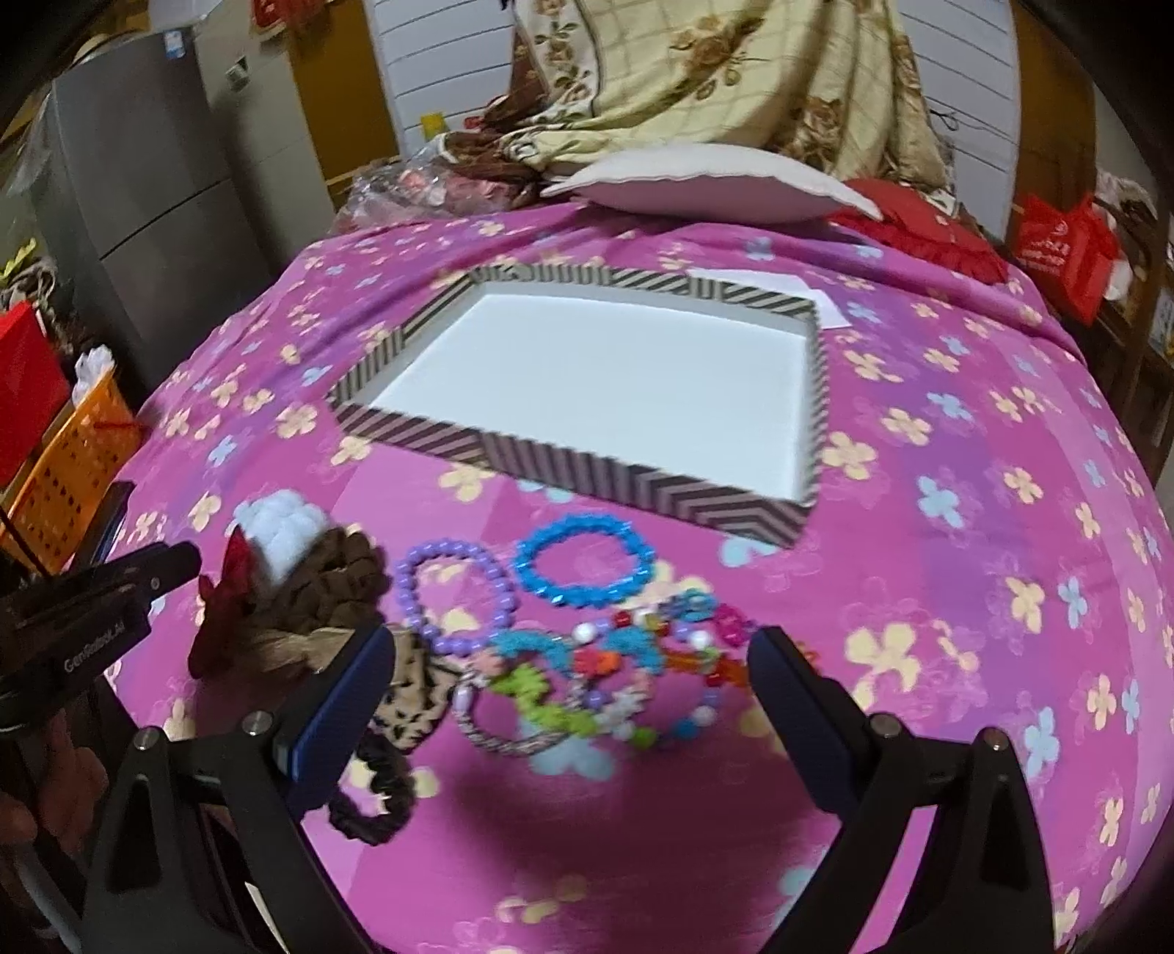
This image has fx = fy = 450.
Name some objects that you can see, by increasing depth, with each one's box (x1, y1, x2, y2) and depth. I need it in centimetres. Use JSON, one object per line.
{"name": "black hair scrunchie", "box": [327, 729, 416, 846], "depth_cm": 15.7}
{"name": "blue beaded bracelet", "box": [512, 513, 655, 609], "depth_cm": 20.9}
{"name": "brown hair scrunchie", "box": [256, 527, 390, 635], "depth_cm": 21.0}
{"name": "purple beaded bracelet", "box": [394, 538, 517, 656], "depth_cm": 22.7}
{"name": "white pillow", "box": [542, 142, 883, 225], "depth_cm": 41.9}

